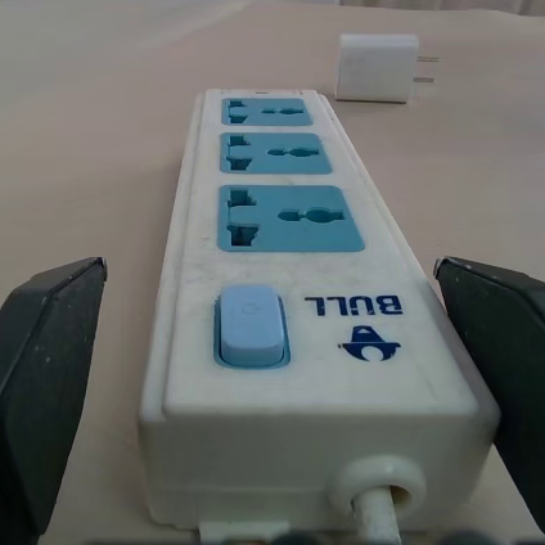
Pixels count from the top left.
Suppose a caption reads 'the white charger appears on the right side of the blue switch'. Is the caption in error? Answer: No
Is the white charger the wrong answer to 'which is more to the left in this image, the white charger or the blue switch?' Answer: Yes
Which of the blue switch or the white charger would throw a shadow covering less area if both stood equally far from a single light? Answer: The blue switch
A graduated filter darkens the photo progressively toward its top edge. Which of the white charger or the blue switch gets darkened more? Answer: The white charger
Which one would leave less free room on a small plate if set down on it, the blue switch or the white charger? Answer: The white charger
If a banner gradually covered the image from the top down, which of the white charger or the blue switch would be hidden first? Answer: The white charger
